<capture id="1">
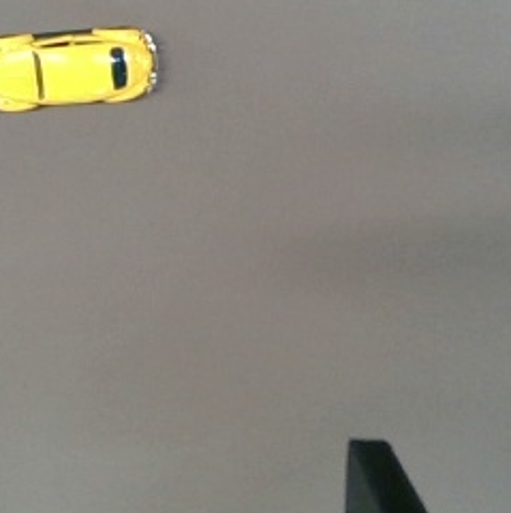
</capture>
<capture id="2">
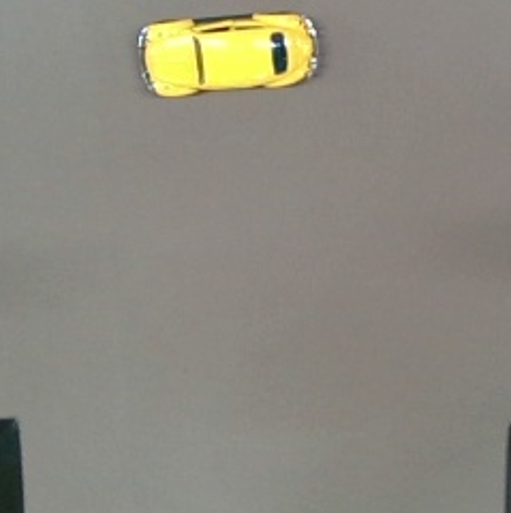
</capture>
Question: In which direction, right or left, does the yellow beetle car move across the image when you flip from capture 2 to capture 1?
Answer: Left.

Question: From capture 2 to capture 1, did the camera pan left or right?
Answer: Right.

